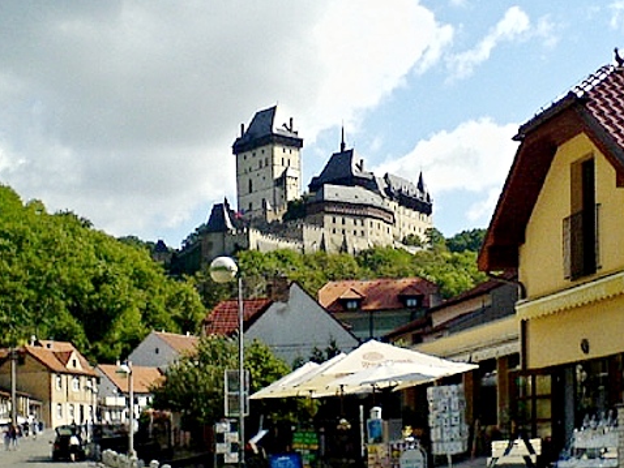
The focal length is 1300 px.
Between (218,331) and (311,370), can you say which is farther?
(218,331)

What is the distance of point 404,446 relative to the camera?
2257 centimetres

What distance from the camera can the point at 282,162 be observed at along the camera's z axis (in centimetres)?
4944

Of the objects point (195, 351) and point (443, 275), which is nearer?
point (195, 351)

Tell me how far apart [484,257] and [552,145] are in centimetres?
346

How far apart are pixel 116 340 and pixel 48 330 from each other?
12.4 feet

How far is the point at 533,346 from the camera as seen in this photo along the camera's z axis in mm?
23336

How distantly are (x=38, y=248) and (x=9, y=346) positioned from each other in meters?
23.3

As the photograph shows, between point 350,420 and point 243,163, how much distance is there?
17618 mm

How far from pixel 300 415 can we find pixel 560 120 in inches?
631

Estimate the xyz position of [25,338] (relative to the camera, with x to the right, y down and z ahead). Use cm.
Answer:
(-1337, 488, 6078)

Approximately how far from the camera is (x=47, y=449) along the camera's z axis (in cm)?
6647

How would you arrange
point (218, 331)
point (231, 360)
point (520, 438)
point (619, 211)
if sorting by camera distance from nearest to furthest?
point (619, 211) → point (520, 438) → point (231, 360) → point (218, 331)

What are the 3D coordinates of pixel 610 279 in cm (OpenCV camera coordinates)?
(424, 65, 1835)

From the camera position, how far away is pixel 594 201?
20.2 metres

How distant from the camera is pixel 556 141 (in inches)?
834

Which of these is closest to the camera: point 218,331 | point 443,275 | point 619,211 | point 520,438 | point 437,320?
point 619,211

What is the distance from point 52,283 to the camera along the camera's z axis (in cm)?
4972

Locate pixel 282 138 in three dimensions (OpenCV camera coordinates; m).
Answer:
(-0.69, -2.23, 30.42)

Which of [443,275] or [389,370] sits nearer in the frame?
[389,370]

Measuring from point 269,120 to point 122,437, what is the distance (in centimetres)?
2870

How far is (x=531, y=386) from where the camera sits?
25267mm

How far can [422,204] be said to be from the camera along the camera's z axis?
7285 cm
